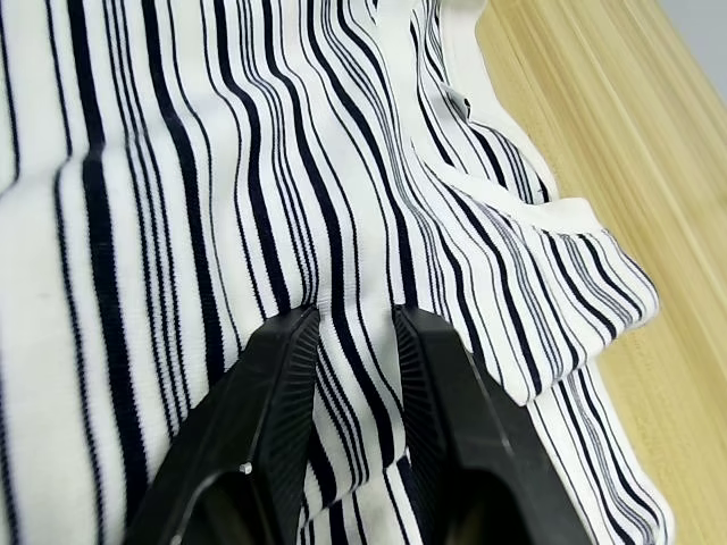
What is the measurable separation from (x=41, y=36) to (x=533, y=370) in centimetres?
17.9

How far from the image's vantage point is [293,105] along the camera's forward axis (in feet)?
0.39

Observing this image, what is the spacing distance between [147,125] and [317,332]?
0.07 meters

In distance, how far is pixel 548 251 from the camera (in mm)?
152

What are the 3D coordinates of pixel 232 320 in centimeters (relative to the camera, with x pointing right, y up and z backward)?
(-3.3, -0.7, -8.6)

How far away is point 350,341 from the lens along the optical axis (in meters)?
0.10

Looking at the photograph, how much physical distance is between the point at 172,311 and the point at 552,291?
0.14 metres

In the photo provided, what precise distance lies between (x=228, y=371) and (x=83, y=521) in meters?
0.04

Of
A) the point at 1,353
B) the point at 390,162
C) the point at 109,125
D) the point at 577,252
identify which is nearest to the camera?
the point at 1,353

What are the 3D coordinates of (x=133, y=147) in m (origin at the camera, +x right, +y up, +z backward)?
(-0.060, 0.038, -0.090)

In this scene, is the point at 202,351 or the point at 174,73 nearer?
the point at 202,351

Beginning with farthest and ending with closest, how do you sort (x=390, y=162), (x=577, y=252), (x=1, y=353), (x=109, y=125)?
1. (x=577, y=252)
2. (x=390, y=162)
3. (x=109, y=125)
4. (x=1, y=353)

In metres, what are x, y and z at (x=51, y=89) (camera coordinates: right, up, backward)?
(-0.078, 0.051, -0.085)

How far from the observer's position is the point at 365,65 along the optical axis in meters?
0.14

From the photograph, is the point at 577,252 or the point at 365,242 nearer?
the point at 365,242

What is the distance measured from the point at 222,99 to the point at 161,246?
0.06 m

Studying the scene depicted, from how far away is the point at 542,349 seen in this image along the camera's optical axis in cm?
13.1

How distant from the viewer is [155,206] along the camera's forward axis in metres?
0.09

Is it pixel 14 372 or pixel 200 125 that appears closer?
pixel 14 372

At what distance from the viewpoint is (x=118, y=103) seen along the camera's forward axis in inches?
3.75

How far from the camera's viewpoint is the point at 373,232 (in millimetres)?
108

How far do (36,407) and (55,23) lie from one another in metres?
0.10

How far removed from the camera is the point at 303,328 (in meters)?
0.08
